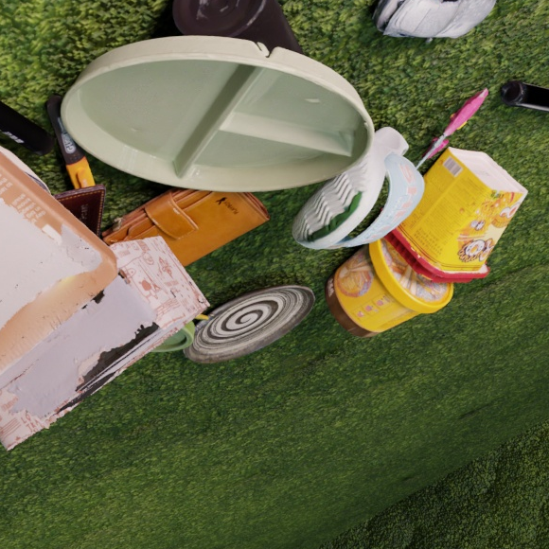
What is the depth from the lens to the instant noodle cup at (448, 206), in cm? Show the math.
Edges: (488, 155), (417, 272)
Physical size across the view ≈ 15.2 cm
Apparent size = sqrt((488 - 417)^2 + (272 - 155)^2) = 137 px
Focal length ≈ 870 px
Depth = focal length * physical size / apparent size = 870 * 15.2 / 137 = 96.5 cm
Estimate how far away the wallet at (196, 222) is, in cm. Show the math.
Edges: (102, 235), (269, 216)
Physical size across the view ≈ 15.5 cm
Apparent size = sqrt((269 - 102)^2 + (235 - 216)^2) = 168 px
Depth = focal length * physical size / apparent size = 870 * 15.5 / 168 = 80.3 cm
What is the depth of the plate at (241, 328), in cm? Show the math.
Edges: (184, 352), (314, 295)
Physical size across the view ≈ 17.9 cm
Apparent size = sqrt((314 - 184)^2 + (352 - 295)^2) = 142 px
Depth = focal length * physical size / apparent size = 870 * 17.9 / 142 = 109.7 cm
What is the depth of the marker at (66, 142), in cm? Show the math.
Edges: (50, 96), (85, 187)
Physical size across the view ≈ 7.8 cm
Apparent size = sqrt((85 - 50)^2 + (187 - 96)^2) = 97 px
Depth = focal length * physical size / apparent size = 870 * 7.8 / 97 = 70.0 cm
